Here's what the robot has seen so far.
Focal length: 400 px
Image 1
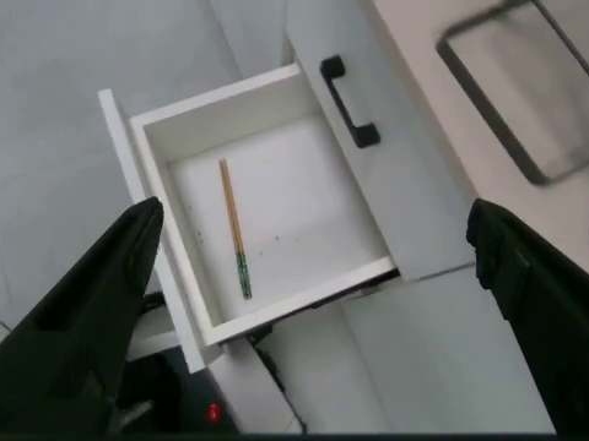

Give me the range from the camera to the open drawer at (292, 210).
669 mm

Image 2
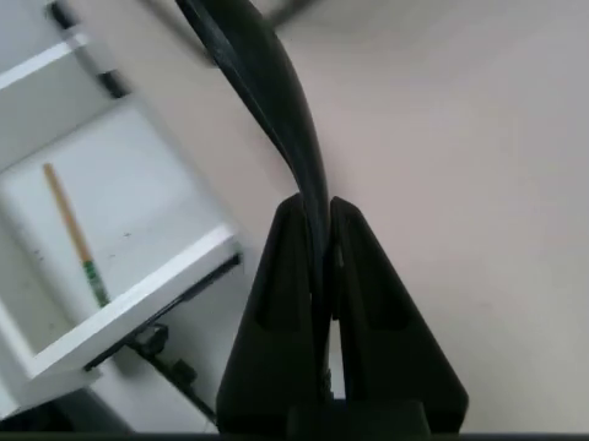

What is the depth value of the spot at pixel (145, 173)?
594 mm

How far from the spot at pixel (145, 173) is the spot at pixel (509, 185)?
523 mm

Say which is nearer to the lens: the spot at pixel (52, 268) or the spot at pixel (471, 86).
The spot at pixel (471, 86)

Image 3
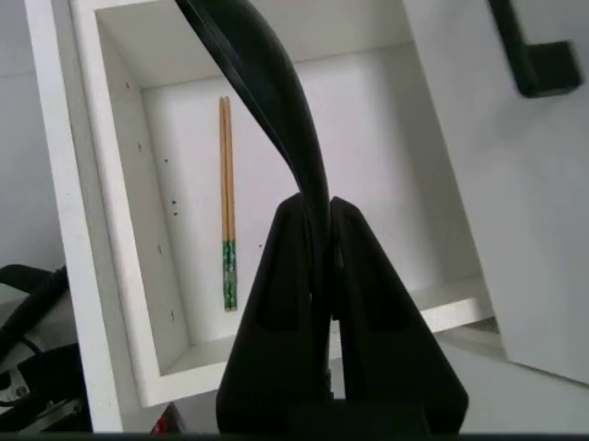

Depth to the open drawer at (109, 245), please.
294 mm

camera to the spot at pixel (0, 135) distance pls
828 mm

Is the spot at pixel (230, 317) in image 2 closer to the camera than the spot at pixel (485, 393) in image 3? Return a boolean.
False

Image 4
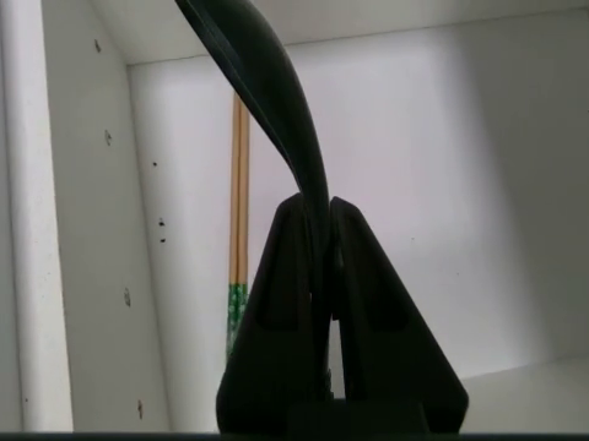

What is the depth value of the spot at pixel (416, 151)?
324 mm

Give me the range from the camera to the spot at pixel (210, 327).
292 mm

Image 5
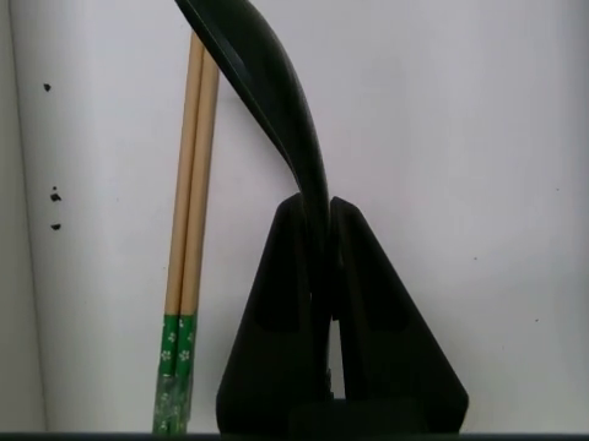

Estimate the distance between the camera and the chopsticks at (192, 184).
181 mm

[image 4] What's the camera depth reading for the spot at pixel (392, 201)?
315 mm

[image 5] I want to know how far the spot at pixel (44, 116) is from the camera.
177 mm

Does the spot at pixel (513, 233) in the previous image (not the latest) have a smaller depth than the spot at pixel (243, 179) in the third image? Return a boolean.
True

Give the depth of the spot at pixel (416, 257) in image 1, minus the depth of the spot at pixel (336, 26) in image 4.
94 mm

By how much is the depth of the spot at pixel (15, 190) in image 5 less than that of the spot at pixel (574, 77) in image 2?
45 mm

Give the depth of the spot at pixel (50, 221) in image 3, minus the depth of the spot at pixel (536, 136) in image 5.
623 mm

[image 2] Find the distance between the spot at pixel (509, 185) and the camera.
190 mm

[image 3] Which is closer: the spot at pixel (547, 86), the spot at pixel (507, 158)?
The spot at pixel (547, 86)

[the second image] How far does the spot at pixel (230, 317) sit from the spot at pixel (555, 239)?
760 mm

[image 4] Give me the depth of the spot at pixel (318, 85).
330 mm

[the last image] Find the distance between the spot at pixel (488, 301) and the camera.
192 mm

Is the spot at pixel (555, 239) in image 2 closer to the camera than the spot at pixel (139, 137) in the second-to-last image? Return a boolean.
True

